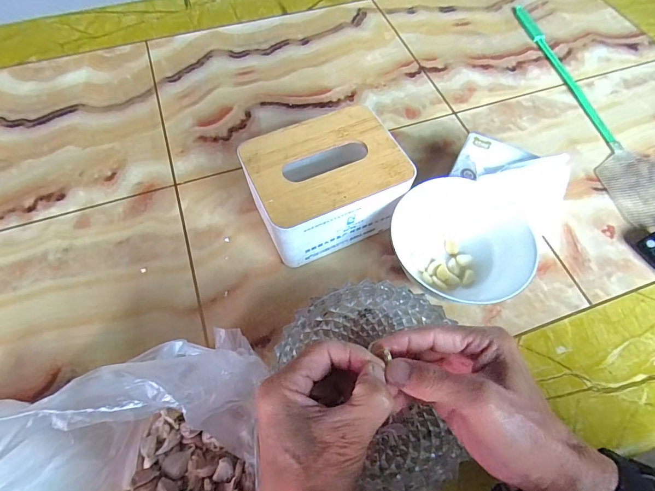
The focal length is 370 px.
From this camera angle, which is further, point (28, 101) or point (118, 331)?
point (28, 101)

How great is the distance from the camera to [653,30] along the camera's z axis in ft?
2.177

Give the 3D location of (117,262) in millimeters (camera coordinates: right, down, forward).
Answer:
(-239, 20, 420)

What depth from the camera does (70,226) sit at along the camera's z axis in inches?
17.45

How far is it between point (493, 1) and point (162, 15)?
0.611 meters

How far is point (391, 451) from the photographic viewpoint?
326mm

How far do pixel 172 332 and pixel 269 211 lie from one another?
0.168 metres

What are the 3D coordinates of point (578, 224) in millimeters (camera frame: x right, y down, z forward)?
(310, -25, 457)

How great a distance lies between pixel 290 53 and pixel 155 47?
225 millimetres

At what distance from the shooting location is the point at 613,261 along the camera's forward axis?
0.437m

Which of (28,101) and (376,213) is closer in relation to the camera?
(376,213)

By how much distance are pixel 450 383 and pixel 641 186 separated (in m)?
0.454

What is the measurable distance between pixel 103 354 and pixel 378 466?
0.285 metres

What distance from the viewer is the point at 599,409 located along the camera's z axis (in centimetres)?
35.6

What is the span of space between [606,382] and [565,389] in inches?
1.69

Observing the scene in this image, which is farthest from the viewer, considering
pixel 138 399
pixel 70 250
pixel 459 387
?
pixel 70 250

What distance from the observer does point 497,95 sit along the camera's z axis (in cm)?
57.3

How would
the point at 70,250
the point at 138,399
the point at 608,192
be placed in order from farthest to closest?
the point at 608,192
the point at 70,250
the point at 138,399

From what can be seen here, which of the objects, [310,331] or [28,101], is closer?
[310,331]

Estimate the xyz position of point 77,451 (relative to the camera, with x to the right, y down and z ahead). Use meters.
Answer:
(-0.160, 0.132, 0.237)

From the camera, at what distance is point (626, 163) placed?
504mm

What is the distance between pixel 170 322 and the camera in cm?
39.0

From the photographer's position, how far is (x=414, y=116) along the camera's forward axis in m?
0.544
